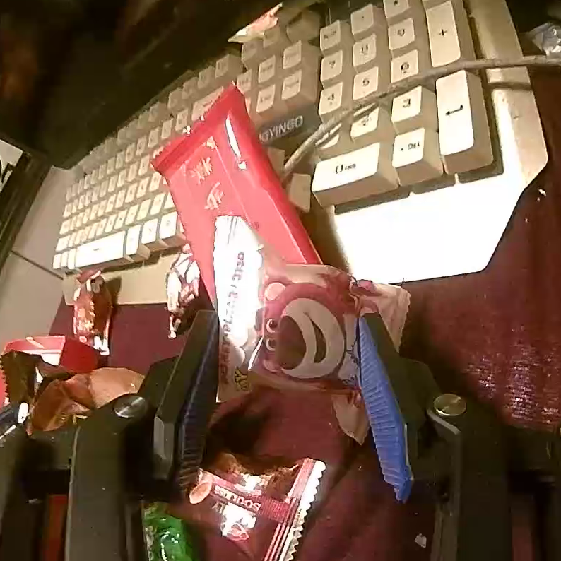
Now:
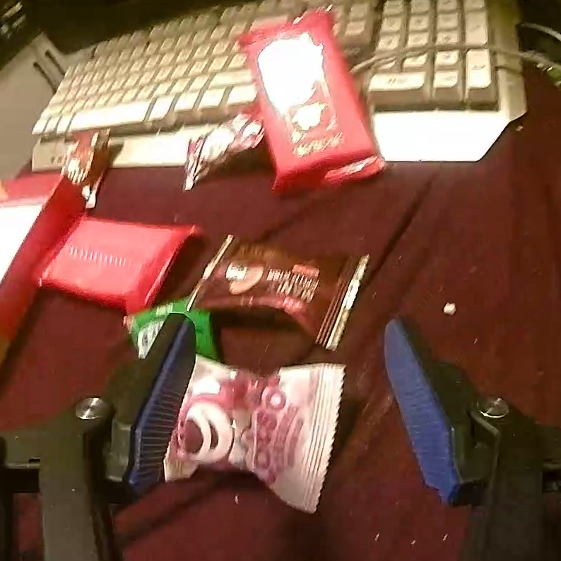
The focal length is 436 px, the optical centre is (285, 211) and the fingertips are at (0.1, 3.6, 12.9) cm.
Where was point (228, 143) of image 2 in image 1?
[178, 292]
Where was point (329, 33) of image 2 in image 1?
[245, 123]
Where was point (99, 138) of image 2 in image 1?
[94, 280]
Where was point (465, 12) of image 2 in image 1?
[425, 9]
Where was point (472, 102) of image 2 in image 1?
[458, 173]
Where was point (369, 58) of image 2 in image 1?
[311, 133]
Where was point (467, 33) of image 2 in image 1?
[432, 47]
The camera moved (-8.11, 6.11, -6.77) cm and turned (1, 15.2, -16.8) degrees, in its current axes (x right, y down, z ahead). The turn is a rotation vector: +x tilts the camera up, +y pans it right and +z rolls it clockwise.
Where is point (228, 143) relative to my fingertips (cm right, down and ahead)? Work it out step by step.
Match in image 1: (178, 292)
Lens distortion: small
Corrected for the turn = (178, 292) rotated by (-1, -15.2, 16.8) degrees = (21, 253)
Parallax in x = 21 - 228 = -207 px
Pixels from centre = 21 - 285 = -264 px
Depth = (focal length * move right - pixels from centre * move ahead) / parallax = (436 * (-8.11) - (-264) * (-6.77)) / (-207) = (-3535.96 - 1787.28) / (-207) = -5323.24 / (-207) = 25.7 cm
Right of the camera = (x - centre x) * depth / focal length = (228 - 285) * 25.7 / 436 = -3.4 cm
Down from the camera = (y - centre y) * depth / focal length = (143 - 211) * 25.7 / 436 = -4.0 cm
From the fingertips = (right, down, depth) - fingertips = (-3.4, -4.0, 25.7) - (0.1, 3.6, 12.9) = (-3.5, -7.6, 12.8) cm
Between the fingers? no
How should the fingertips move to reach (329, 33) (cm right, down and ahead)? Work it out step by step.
Match in image 1: (245, 123)
Lens distortion: significant, but it mostly cancels in the depth
Corrected for the turn = (245, 123) rotated by (-1, -15.2, 16.8) degrees = (153, 101)
Parallax in x = 153 - 329 = -176 px
Pixels from centre = 153 - 285 = -132 px
Depth = (focal length * move right - pixels from centre * move ahead) / parallax = (436 * (-8.11) - (-132) * (-6.77)) / (-176) = (-3535.96 - 893.64) / (-176) = -4429.6 / (-176) = 25.2 cm
Right of the camera ≈ 2.7 cm
Down from the camera ≈ -11.0 cm
From the fingertips = (right, down, depth) - fingertips = (2.7, -11.0, 25.2) - (0.1, 3.6, 12.9) = (2.6, -14.6, 12.3) cm
Between the fingers? no
